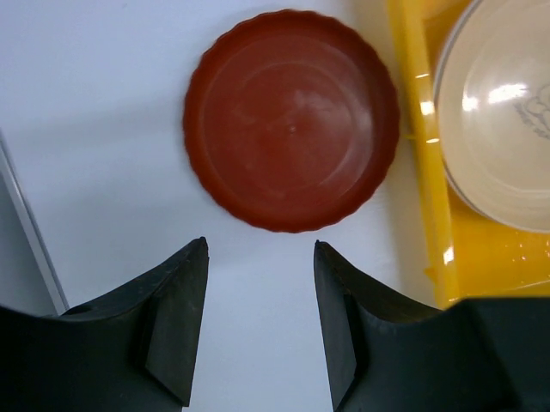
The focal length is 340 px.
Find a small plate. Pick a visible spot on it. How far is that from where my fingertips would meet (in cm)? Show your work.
Where the fingertips would meet: at (262, 248), depth ≈ 14.9 cm
Small plate: at (290, 118), depth ≈ 28.2 cm
Ahead = object depth - fingertip depth = 28.2 - 14.9 = 13.3 cm
Right of the fingertips ≈ 1.7 cm
Down from the fingertips ≈ -9.2 cm
Distance = sqrt(ahead^2 + right^2 + down^2) = sqrt(13.3^2 + 1.7^2 + (-9.2)^2) = 16.3 cm
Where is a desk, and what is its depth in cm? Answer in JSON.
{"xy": [86, 129], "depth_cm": 28.4}
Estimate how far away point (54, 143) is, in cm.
28.6
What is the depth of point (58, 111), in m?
0.280
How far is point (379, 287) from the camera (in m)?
0.092
